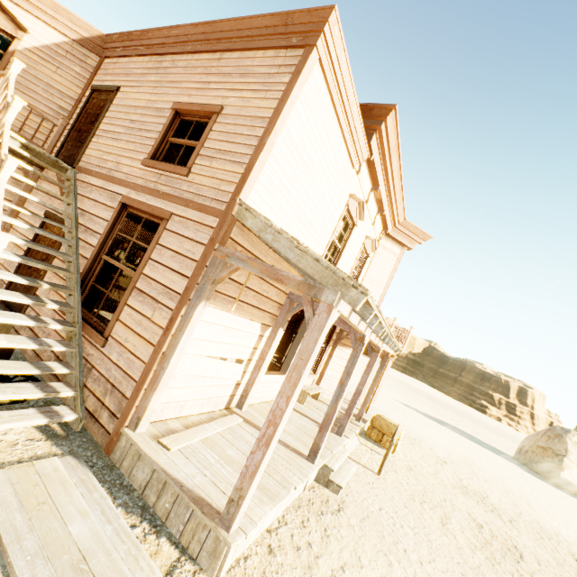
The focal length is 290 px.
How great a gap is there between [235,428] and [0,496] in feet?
10.5

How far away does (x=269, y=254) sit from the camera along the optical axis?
534 cm

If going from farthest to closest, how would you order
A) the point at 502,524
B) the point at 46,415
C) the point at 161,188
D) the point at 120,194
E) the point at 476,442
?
the point at 476,442
the point at 502,524
the point at 120,194
the point at 161,188
the point at 46,415

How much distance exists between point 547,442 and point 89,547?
29423 millimetres

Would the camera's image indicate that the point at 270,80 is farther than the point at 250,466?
Yes

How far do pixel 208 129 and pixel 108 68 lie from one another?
182 inches

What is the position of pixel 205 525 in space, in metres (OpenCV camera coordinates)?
(-0.90, 2.56, 3.12)

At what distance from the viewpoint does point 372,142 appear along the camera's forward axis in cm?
689

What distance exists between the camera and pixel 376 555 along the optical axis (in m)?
4.42

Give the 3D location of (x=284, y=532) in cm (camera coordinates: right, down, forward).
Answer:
(-6, 340, 402)

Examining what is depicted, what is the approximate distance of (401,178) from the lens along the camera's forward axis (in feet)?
28.5

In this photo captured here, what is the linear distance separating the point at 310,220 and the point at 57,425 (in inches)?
214

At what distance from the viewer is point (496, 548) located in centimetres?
647

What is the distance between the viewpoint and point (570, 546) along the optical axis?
347 inches

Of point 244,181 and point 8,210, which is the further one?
point 8,210

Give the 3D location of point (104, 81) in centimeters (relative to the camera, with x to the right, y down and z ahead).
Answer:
(-445, -500, 697)

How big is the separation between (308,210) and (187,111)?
9.45ft

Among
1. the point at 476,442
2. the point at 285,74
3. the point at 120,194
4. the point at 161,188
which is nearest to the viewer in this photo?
the point at 285,74

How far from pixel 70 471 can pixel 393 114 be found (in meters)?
8.43

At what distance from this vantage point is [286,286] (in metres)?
3.56

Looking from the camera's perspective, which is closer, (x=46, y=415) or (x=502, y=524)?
(x=46, y=415)

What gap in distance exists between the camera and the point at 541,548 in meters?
7.65

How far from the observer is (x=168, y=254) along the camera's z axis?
4492 millimetres
